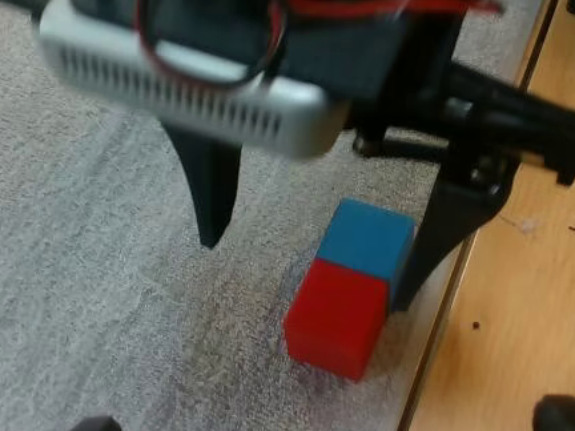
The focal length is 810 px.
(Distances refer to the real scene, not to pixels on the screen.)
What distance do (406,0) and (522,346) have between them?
0.811 ft

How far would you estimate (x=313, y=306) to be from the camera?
361mm

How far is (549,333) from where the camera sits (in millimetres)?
396

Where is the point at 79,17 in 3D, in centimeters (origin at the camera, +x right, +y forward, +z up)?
(-5.0, 19.7, 4.8)

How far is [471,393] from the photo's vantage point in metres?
0.381

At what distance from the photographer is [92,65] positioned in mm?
201

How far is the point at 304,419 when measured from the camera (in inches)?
15.19

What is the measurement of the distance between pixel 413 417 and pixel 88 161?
0.240 metres

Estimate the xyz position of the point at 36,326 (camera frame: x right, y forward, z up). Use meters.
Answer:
(-0.130, 0.422, -0.058)

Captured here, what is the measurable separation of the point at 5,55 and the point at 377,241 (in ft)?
1.001

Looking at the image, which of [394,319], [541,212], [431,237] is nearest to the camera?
[431,237]

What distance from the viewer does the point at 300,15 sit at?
0.189m

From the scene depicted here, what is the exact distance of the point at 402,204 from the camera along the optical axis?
0.452m

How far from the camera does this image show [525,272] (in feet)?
1.368

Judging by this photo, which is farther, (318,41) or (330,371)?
(330,371)

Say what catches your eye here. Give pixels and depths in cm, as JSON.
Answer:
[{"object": "blue cube", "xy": [368, 240], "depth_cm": 37.3}, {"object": "red cube", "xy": [337, 317], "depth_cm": 35.7}]

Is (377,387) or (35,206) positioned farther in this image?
(35,206)

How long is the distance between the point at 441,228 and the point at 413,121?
56mm
